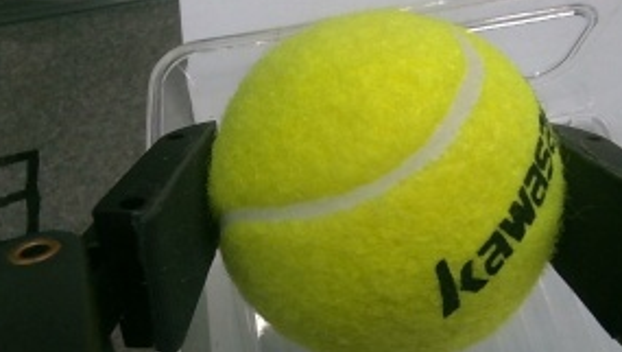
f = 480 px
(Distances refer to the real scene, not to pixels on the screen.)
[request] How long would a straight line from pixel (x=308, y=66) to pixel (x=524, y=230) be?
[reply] 38 mm
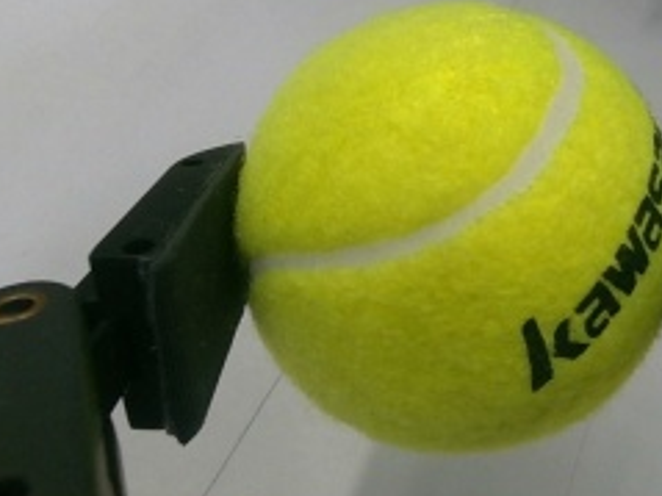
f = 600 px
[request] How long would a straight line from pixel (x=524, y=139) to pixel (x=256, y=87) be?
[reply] 213 mm
